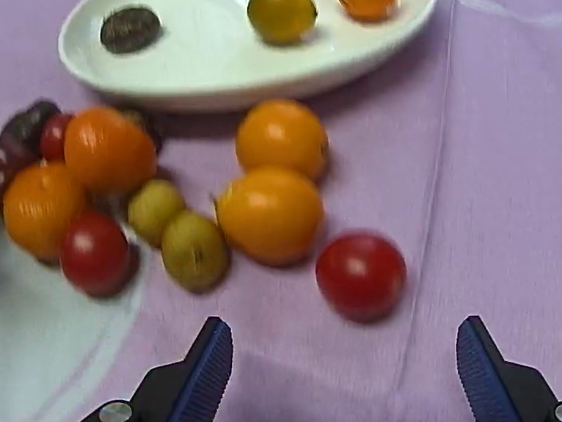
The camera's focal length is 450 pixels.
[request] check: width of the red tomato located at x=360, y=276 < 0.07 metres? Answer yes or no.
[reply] Yes.
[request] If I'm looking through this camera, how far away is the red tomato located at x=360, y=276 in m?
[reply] 0.14
